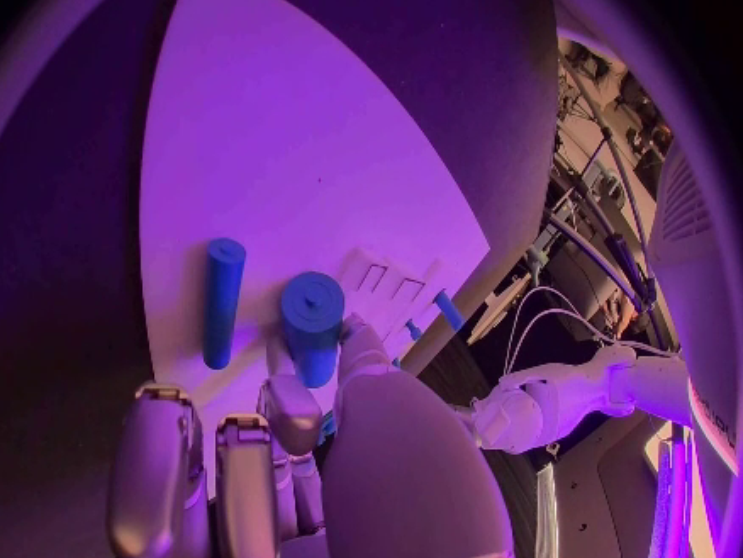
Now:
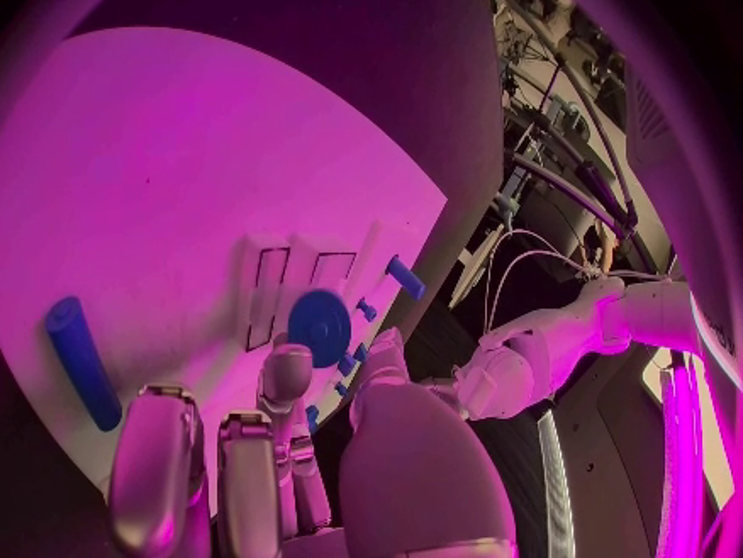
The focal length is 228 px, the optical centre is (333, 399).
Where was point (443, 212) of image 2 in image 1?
[484, 259]
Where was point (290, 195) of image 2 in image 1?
[393, 227]
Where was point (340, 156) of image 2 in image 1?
[430, 206]
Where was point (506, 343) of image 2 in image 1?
[522, 387]
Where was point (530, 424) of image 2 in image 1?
[530, 474]
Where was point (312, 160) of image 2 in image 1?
[414, 205]
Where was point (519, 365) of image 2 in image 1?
[532, 408]
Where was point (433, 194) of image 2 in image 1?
[481, 243]
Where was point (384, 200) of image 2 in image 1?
[446, 244]
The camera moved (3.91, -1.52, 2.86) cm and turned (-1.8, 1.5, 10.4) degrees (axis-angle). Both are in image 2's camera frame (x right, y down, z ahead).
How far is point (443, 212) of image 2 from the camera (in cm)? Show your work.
Match in image 1: (484, 259)
Lens distortion: too large to triangulate
Depth by eye ~ 26.1 cm
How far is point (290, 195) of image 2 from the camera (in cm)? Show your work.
Match in image 1: (393, 227)
Lens distortion: too large to triangulate
Depth by eye ~ 9.5 cm
